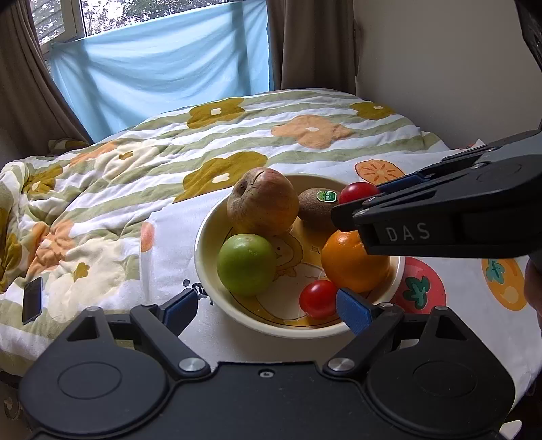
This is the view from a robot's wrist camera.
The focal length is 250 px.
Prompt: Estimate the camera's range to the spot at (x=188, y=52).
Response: about 1.107 metres

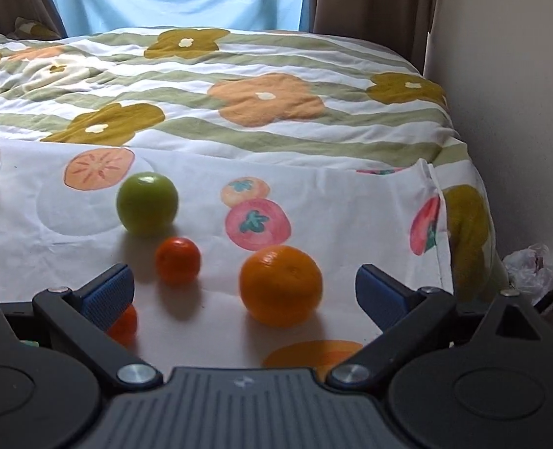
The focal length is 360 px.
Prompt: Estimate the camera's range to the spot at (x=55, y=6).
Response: about 1.287 metres

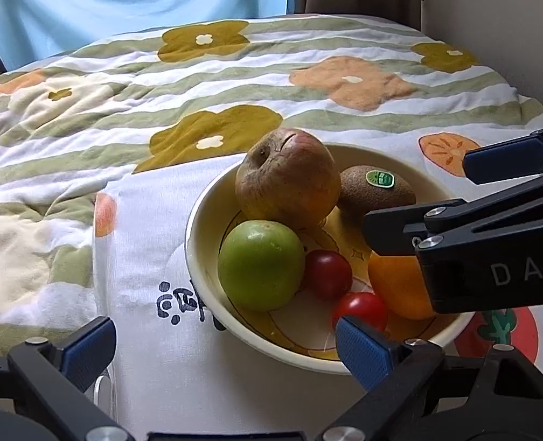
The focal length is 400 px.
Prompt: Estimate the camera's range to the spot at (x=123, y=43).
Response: about 1.067 metres

